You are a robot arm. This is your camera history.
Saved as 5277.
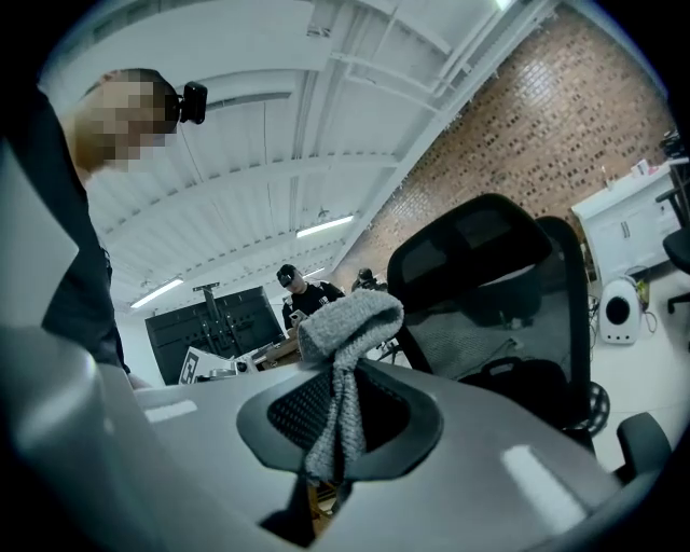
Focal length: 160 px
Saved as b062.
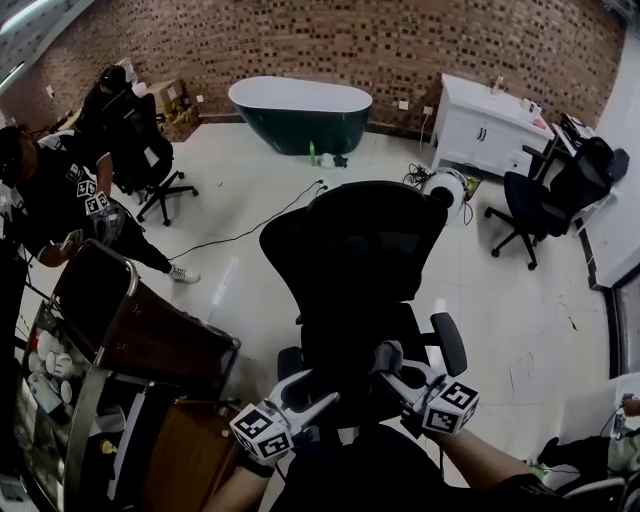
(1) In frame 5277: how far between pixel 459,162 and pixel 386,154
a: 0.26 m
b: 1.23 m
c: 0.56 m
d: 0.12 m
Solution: b: 1.23 m
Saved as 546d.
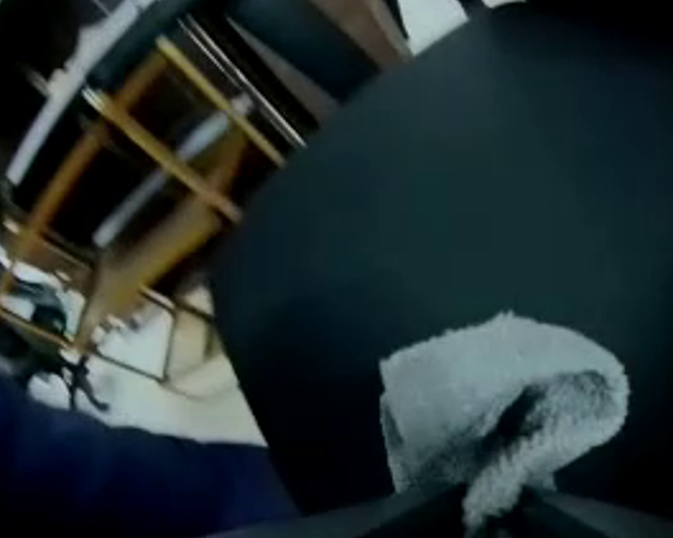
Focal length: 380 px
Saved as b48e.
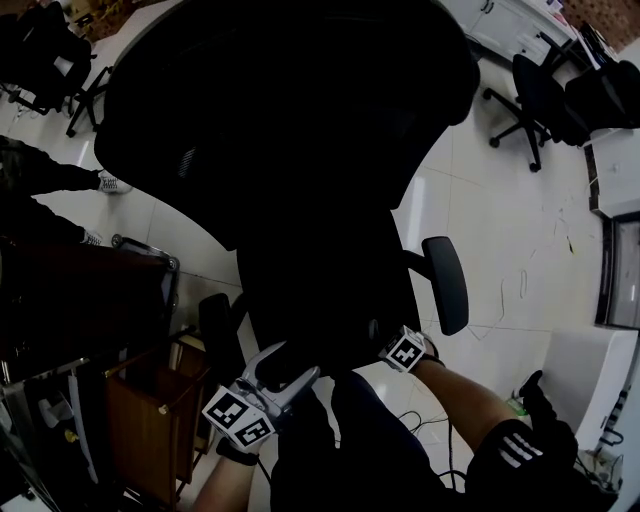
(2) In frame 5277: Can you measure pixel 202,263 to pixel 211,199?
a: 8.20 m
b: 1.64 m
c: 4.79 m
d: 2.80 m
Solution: b: 1.64 m
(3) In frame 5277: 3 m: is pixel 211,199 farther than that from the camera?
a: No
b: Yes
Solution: a: No
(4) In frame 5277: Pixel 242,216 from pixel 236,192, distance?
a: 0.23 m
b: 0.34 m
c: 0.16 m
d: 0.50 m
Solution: d: 0.50 m
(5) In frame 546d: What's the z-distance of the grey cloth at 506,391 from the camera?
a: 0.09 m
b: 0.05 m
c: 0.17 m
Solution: a: 0.09 m
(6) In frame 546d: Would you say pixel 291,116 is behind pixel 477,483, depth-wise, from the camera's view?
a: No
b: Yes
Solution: b: Yes
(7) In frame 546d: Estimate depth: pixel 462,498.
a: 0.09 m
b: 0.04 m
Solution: a: 0.09 m
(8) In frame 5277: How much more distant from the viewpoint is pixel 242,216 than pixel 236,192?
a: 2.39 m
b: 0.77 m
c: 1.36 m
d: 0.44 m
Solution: d: 0.44 m
